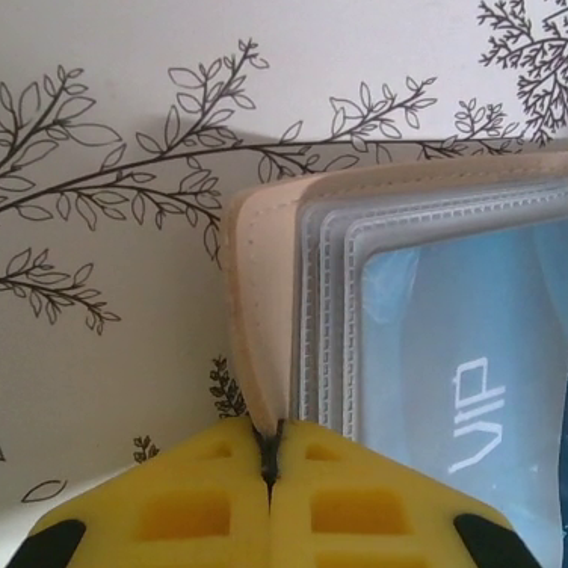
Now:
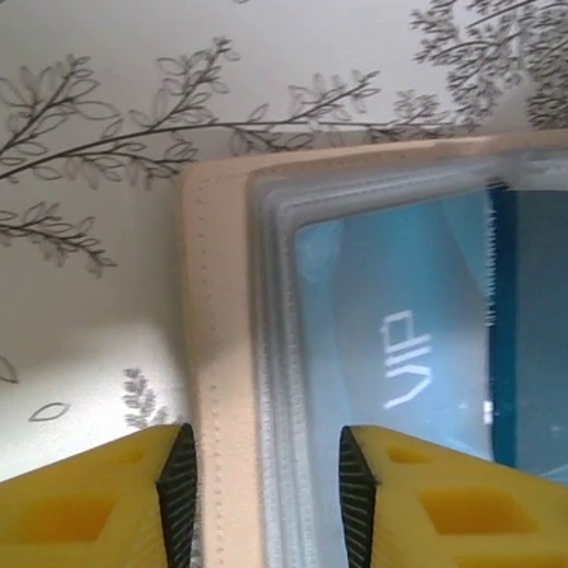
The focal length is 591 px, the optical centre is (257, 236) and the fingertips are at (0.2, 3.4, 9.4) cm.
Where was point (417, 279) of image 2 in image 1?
[497, 320]
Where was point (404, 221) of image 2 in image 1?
[488, 250]
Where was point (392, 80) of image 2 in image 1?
[451, 88]
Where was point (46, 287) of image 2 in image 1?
[35, 349]
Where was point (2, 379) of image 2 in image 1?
out of view
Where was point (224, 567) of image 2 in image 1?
out of view
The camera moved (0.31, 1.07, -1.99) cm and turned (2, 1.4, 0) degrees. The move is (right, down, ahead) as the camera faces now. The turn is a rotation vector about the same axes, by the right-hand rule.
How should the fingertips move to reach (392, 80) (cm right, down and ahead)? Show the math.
In image 1: (451, 88)
Lens distortion: small
Without the rotation = (451, 88) rotated by (-2, -1.4, 0) degrees = (434, 111)
Disparity in x = 434 - 392 = 42 px
Pixels from centre = 434 - 257 = 177 px
Depth = (focal length × move right - pixels from centre × move ahead) / disparity = (591 × 0.31 - 177 × (-1.99)) / 42 = (183.21 - (-352.23)) / 42 = 535.44 / 42 = 12.7 cm
Right of the camera = (x - centre x) × depth / focal length = (392 - 257) × 12.7 / 591 = 2.9 cm
Down from the camera = (y - centre y) × depth / focal length = (80 - 236) × 12.7 / 591 = -3.4 cm
Offset = (right, down, depth) - fingertips = (2.9, -3.4, 12.7) - (0.2, 3.4, 9.4) = (2.7, -6.8, 3.3) cm
Between the fingers? no
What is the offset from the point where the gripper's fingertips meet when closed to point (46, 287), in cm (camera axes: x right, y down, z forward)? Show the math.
In image 1: (35, 349)
Lens distortion: small
Without the rotation = (35, 349) rotated by (-2, -1.4, 0) degrees = (17, 372)
Disparity in y = 372 - 287 = 85 px
Pixels from centre = 372 - 236 = 136 px
Depth = (focal length × move down - pixels from centre × move ahead) / disparity = (591 × 1.07 - 136 × (-1.99)) / 85 = (632.37 - (-270.64)) / 85 = 903.01 / 85 = 10.6 cm
Right of the camera = (x - centre x) × depth / focal length = (46 - 257) × 10.6 / 591 = -3.8 cm
Down from the camera = (y - centre y) × depth / focal length = (287 - 236) × 10.6 / 591 = 0.9 cm
Offset = (right, down, depth) - fingertips = (-3.8, 0.9, 10.6) - (0.2, 3.4, 9.4) = (-4.0, -2.5, 1.2) cm
Between the fingers? no
